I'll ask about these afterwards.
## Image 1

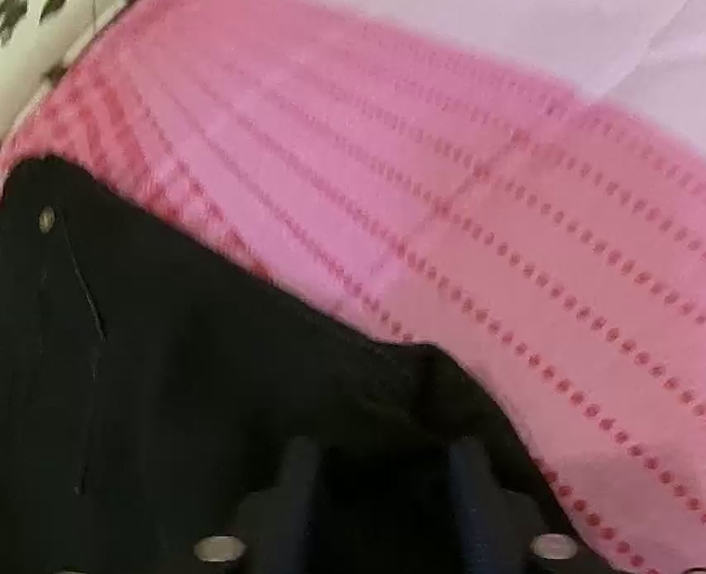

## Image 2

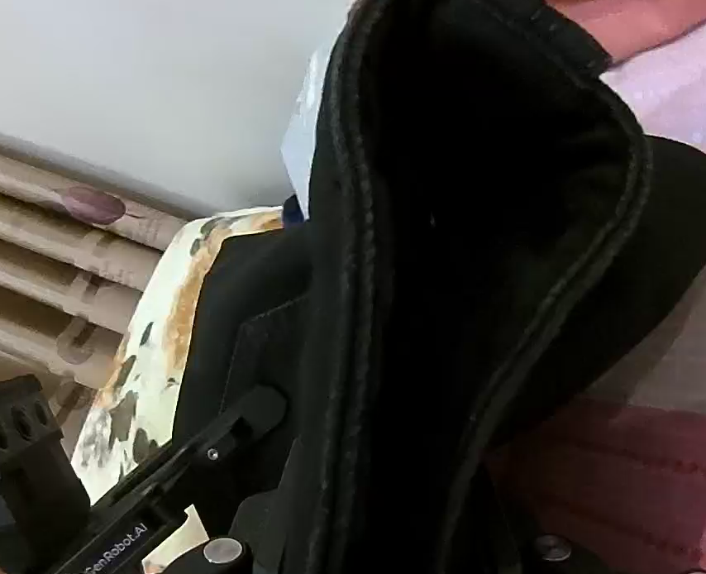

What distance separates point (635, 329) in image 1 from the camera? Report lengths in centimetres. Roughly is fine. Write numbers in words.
Twelve centimetres.
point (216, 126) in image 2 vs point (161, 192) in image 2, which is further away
Point (161, 192) in image 2.
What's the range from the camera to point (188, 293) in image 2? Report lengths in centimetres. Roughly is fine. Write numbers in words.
Sixty-one centimetres.
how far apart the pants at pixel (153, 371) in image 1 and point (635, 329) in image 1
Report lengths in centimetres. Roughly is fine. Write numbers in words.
Fifteen centimetres.
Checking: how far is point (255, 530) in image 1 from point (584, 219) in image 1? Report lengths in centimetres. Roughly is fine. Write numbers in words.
Thirteen centimetres.
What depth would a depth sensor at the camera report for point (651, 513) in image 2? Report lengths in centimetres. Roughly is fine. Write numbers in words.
Nine centimetres.
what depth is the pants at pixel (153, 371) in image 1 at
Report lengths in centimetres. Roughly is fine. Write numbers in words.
Sixteen centimetres.
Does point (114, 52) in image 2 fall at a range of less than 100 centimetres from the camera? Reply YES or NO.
YES.
